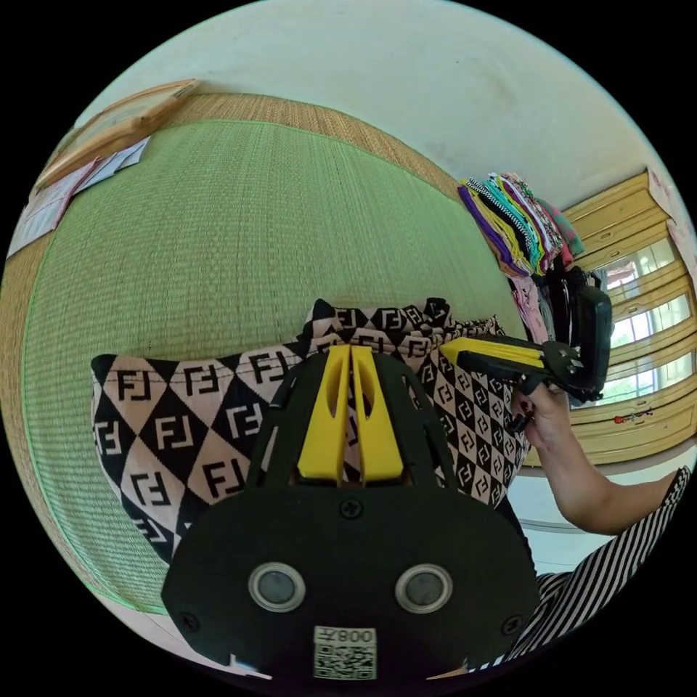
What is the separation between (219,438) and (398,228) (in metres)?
0.42

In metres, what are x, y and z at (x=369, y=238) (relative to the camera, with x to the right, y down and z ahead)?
(0.029, -0.185, 0.292)

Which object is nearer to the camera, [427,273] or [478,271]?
[427,273]

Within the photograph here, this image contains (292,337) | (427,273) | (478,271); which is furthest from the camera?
(478,271)

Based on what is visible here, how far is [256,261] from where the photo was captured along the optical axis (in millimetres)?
197

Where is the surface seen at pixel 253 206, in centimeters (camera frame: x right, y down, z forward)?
(-12.6, -19.3, 20.6)

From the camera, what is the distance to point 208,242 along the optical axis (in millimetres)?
171

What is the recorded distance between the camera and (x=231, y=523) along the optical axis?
40 millimetres

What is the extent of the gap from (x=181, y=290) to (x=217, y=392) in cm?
11.1

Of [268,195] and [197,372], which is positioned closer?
[197,372]

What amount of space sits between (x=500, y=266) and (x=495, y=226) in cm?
16.8

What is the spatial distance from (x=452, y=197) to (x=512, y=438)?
828mm

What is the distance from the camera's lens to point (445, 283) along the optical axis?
37.7 centimetres

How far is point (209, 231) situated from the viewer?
0.17m

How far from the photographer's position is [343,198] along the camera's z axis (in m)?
0.29

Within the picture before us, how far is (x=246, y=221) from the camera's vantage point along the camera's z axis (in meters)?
0.20

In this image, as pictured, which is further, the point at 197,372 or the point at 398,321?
the point at 398,321

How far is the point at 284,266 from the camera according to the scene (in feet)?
0.70

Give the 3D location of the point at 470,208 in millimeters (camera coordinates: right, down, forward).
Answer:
(505, -622, 641)

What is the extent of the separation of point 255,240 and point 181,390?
178 mm

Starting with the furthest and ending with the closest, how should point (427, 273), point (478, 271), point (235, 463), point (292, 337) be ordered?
point (478, 271) > point (427, 273) > point (292, 337) > point (235, 463)

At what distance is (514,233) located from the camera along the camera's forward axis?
56.1cm

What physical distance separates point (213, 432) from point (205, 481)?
1.55 inches
